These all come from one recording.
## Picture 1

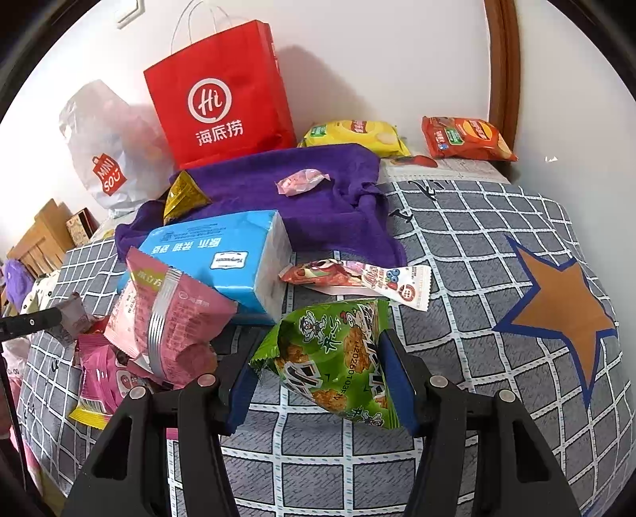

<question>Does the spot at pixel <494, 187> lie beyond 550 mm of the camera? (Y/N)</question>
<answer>N.</answer>
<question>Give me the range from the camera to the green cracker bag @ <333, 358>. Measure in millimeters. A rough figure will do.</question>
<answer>96</answer>
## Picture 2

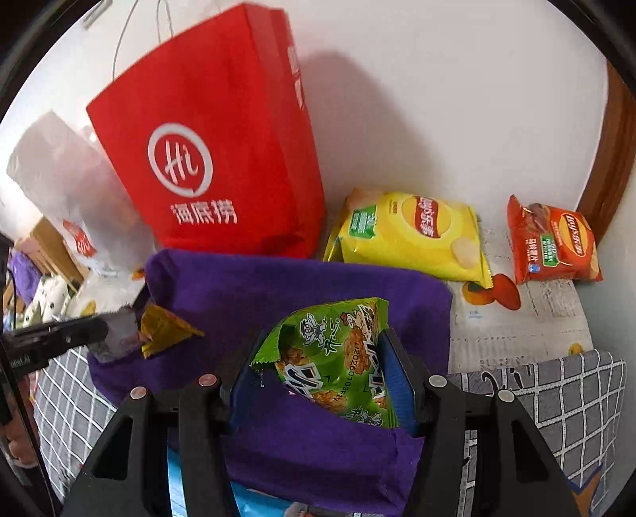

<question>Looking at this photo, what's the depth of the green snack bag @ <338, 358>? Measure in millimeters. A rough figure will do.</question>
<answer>95</answer>
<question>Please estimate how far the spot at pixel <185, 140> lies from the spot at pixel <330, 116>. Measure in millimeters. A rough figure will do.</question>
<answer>170</answer>
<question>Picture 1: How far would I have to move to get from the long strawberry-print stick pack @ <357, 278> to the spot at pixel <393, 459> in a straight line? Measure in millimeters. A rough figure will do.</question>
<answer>135</answer>
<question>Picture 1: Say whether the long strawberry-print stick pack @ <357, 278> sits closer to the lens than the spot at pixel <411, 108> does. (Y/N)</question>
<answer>Y.</answer>
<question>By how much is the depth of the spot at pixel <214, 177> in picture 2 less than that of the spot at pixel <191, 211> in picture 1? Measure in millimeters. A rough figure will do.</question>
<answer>131</answer>
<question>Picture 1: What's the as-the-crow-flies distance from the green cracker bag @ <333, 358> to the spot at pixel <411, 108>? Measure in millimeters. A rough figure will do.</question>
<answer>524</answer>
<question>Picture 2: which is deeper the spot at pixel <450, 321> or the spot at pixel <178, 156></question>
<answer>spot at pixel <450, 321></answer>
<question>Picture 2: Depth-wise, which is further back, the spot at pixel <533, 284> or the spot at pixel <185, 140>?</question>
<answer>spot at pixel <533, 284></answer>
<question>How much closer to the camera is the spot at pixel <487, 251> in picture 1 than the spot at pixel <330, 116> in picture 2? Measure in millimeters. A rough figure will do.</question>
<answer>44</answer>
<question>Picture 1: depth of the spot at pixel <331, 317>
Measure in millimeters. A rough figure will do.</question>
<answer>102</answer>
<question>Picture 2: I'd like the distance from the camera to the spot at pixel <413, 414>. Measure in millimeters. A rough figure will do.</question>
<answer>64</answer>
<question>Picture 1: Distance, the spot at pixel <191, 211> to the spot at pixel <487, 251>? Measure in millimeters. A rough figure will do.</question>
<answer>395</answer>
